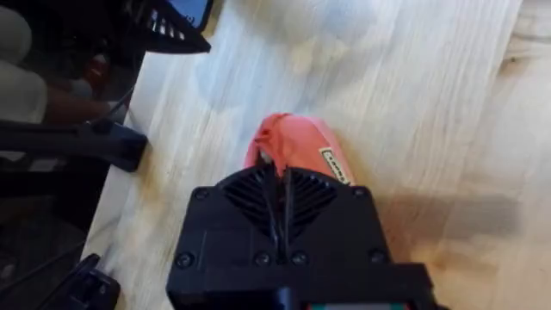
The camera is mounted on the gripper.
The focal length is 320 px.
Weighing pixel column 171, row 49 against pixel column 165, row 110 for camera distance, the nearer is pixel column 171, row 49.
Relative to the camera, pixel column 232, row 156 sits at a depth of 33 centimetres.
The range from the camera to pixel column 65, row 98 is 111 centimetres.
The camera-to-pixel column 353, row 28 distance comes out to 30 centimetres.
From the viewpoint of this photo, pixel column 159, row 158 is 36 centimetres away.
